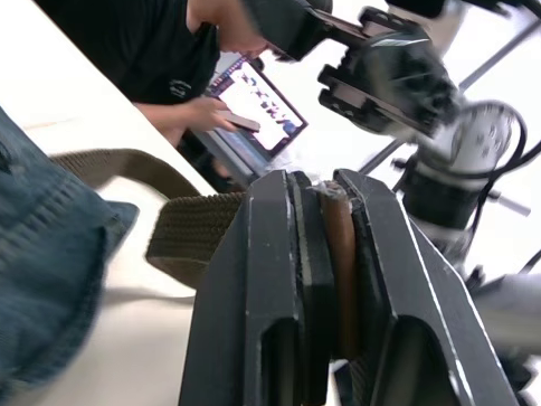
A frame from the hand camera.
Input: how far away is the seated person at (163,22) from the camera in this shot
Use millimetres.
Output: 893 millimetres.
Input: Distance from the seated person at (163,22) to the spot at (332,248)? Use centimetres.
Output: roughly 93.6 centimetres
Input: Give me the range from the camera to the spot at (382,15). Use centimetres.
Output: The camera is 24.0 centimetres from the spot at (382,15).
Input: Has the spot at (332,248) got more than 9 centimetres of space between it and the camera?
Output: No.
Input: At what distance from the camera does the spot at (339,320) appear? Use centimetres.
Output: Approximately 6.5 centimetres.
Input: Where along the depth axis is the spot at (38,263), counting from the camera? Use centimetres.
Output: Its depth is about 22.5 centimetres.
